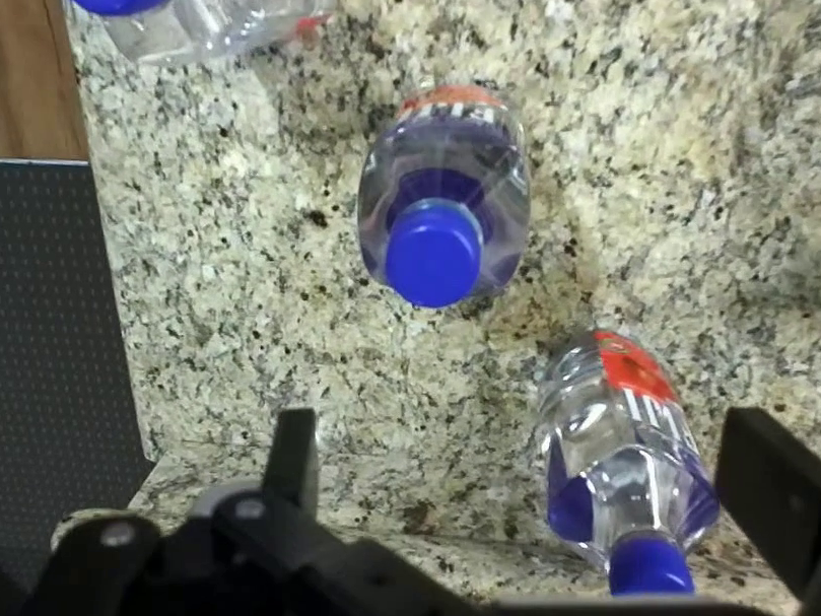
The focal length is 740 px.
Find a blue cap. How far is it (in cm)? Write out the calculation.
Pixel: (435, 250)
Opposite edges: (428, 307), (438, 202)
Size in the image = √((438 - 428)² + (307 - 202)²) = 105 px
Actual size ≈ 3.2 cm
Distance from the camera = focal length × actual size / size in the image = 740 × 3.2 / 105 = 22.6 cm
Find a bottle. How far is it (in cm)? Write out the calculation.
Pixel: (445, 174)
Opposite edges: (358, 195), (528, 195)
Size in the image = 528 - 358 = 170 px
Actual size ≈ 6.1 cm
Distance from the camera = focal length × actual size / size in the image = 740 × 6.1 / 170 = 26.6 cm
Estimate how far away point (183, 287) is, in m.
0.449
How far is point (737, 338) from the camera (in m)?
0.416
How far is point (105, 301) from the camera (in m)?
1.440
